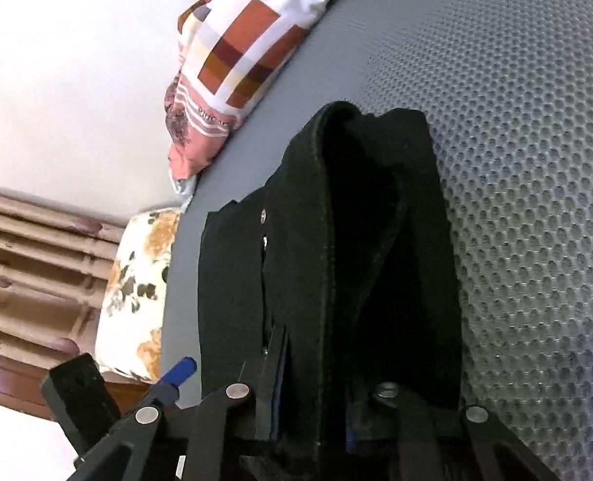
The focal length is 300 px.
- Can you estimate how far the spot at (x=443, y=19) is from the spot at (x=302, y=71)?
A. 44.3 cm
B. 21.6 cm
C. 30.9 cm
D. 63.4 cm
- B
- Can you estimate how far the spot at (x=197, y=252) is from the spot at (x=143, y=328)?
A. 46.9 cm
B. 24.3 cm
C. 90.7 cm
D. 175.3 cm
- A
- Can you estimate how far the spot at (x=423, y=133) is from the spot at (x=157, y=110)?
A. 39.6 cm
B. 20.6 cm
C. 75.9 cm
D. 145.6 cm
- C
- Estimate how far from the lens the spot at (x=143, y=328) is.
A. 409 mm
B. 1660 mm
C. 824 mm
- C
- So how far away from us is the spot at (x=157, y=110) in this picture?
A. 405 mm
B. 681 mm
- B
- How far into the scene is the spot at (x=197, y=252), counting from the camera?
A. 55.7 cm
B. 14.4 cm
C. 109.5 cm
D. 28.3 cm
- A
